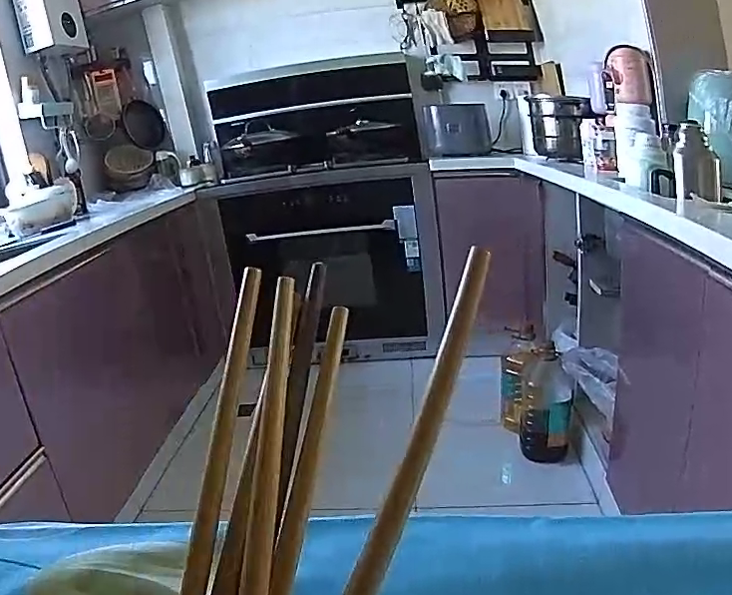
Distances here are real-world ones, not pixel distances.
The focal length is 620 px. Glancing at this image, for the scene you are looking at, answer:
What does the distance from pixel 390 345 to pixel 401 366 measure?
4.17 inches

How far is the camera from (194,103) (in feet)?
9.151

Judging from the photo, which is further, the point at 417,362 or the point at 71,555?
the point at 417,362

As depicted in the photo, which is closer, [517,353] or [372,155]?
[517,353]

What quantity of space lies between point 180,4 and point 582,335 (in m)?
2.310

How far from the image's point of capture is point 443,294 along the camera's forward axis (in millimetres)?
2451

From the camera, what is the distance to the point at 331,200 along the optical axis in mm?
2379

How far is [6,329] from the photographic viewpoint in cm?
107.6

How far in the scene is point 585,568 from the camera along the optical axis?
0.283m

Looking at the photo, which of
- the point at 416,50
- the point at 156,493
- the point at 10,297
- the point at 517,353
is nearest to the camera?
the point at 10,297

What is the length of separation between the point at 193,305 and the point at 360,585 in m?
2.290

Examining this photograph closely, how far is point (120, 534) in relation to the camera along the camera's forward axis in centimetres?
32.3

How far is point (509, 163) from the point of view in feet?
7.415

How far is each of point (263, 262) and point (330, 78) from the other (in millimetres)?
919

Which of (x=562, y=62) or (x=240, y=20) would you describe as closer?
(x=562, y=62)

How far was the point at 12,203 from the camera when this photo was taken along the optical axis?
83.57 inches

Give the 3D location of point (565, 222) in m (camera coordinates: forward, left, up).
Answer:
(1.827, -0.620, 0.259)

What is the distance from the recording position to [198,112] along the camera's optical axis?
280.2 cm

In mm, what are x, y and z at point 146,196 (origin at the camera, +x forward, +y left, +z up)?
(2369, 856, 441)

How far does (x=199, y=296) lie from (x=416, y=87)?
1351mm

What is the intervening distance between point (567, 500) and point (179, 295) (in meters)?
1.475

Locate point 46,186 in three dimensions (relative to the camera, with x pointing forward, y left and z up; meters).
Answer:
(2.137, 1.185, 0.495)

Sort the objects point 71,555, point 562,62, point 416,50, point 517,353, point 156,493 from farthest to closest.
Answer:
point 416,50 > point 562,62 > point 517,353 > point 156,493 > point 71,555
